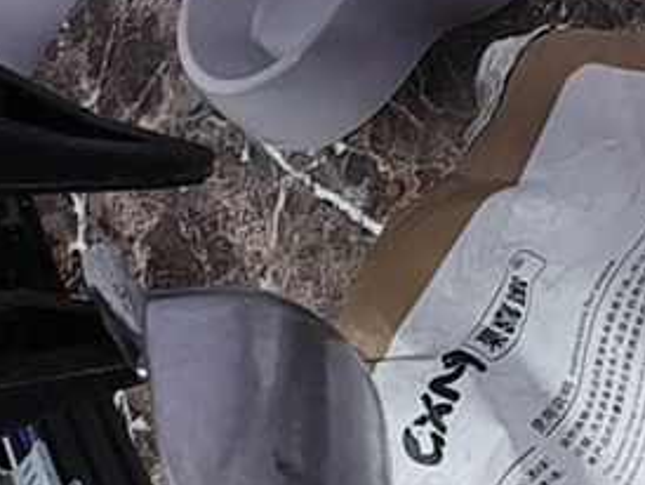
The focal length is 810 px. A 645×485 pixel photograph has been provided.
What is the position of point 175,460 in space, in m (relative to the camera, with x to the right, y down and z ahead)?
(-0.018, 0.026, 0.093)

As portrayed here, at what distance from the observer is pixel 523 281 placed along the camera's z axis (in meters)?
0.25

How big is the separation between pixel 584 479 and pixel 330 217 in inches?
8.73

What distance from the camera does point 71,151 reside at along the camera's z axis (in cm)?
16.0

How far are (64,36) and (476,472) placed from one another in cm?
56.7

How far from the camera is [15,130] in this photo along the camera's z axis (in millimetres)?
156

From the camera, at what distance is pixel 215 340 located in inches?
4.59

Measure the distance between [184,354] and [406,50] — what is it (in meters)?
0.30

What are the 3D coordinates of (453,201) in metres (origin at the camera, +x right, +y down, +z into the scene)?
(0.045, -0.014, 0.277)

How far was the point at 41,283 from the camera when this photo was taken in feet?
1.91

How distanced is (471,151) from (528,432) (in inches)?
4.34

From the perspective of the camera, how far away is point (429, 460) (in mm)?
243

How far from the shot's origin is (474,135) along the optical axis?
11.54 inches

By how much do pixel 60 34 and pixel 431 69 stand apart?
41.2 cm

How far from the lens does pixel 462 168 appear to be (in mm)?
292

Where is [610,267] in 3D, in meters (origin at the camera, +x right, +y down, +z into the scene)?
(0.084, 0.007, 0.225)

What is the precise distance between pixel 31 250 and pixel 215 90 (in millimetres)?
262

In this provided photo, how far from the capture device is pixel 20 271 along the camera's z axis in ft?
1.93

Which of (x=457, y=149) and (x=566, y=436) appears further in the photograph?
(x=457, y=149)
